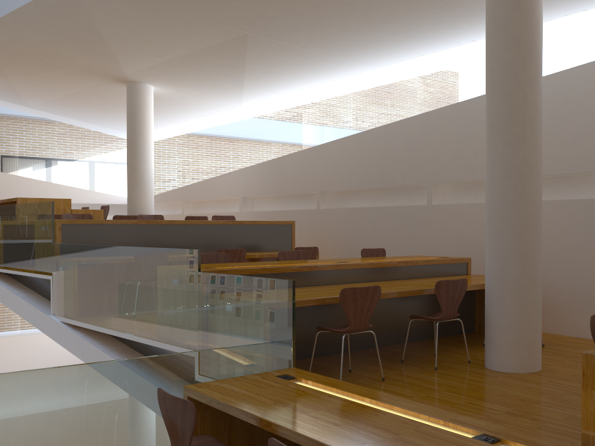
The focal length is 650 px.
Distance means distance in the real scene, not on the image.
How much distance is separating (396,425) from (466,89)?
5.67m

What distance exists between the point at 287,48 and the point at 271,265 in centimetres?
362

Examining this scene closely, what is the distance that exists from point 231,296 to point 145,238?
3380mm

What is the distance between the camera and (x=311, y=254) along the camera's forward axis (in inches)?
326

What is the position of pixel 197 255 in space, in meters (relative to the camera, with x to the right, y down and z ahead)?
(-0.75, 0.25, 4.90)

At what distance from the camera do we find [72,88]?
11554mm

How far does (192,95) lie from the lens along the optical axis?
1112 centimetres

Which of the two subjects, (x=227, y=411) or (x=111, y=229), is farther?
(x=111, y=229)

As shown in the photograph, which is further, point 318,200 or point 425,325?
point 318,200

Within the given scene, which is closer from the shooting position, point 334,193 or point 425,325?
point 425,325

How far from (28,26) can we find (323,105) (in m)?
4.12

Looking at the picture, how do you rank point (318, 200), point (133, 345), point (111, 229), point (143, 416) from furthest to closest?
point (318, 200) → point (111, 229) → point (133, 345) → point (143, 416)

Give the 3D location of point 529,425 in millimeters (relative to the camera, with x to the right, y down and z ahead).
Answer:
(1287, 1126, 3553)

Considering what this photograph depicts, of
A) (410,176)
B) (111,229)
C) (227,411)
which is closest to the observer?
(227,411)

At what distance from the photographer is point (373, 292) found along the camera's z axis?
181 inches

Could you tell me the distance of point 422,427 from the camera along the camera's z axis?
2805 mm

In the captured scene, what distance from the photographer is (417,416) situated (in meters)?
3.02

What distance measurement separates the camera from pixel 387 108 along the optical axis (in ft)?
28.7

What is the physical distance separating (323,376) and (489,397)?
1.18m

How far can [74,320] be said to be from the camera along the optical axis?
6.59 m

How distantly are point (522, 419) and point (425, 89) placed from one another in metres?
5.34

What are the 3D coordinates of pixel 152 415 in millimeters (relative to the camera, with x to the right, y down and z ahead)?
(-798, 1059, 3574)

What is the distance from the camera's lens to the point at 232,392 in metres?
3.44
